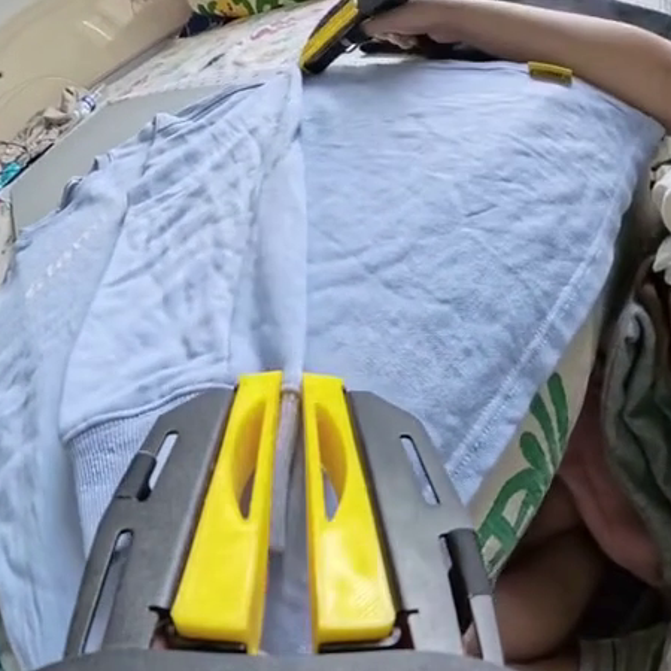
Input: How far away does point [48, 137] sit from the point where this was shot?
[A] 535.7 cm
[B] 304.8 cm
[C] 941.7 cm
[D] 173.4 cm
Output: [D]
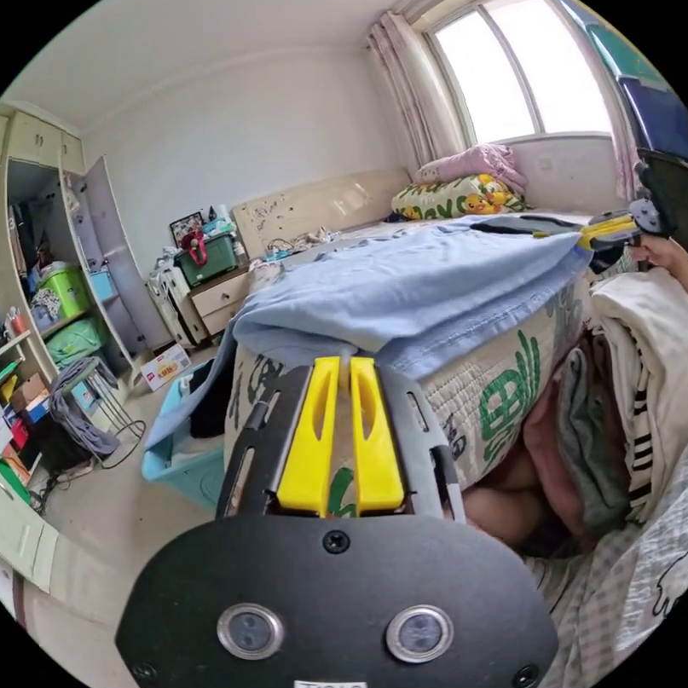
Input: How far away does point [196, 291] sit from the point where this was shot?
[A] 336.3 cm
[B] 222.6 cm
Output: [B]
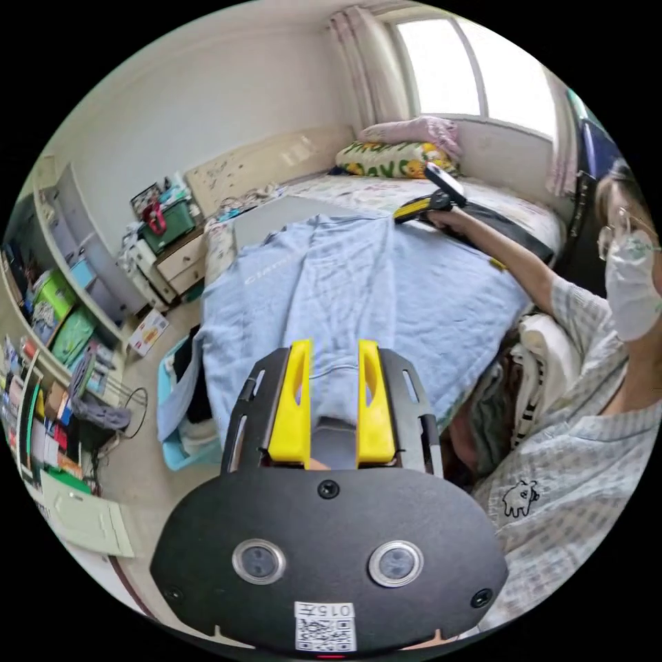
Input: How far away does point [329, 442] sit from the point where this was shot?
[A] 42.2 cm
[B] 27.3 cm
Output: [B]
